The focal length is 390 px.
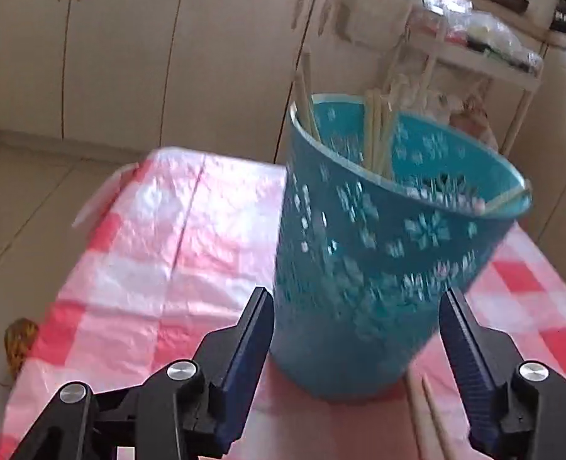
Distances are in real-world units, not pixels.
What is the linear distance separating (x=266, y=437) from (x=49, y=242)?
0.905 meters

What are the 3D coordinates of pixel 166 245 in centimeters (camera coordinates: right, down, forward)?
(-10.0, 1.4, 32.1)

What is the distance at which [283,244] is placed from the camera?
200mm

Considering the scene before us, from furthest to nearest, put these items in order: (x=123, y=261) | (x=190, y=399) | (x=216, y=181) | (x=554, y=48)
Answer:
(x=554, y=48) → (x=216, y=181) → (x=123, y=261) → (x=190, y=399)

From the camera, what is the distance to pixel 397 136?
24.5 centimetres

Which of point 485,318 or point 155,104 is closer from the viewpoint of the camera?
point 485,318

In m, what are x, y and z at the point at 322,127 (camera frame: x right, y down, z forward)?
(0.023, -0.062, 0.226)

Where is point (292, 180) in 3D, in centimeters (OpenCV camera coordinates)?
(0.4, -2.3, 17.9)

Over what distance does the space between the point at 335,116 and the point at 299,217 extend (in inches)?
3.38

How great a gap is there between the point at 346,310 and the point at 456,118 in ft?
3.280

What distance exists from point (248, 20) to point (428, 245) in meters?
1.004

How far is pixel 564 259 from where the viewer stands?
833mm

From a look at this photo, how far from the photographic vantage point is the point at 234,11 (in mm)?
937

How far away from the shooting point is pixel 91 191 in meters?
1.084

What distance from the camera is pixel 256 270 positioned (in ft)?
1.056

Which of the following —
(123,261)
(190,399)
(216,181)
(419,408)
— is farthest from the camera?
(216,181)

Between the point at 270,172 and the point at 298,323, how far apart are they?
285 mm

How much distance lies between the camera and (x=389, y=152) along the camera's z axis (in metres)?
0.240

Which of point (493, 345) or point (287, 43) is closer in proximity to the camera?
point (493, 345)

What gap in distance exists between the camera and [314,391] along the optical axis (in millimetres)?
231

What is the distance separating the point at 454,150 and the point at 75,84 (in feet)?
3.921

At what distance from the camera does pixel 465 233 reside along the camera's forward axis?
142mm

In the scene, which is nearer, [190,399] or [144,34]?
[190,399]
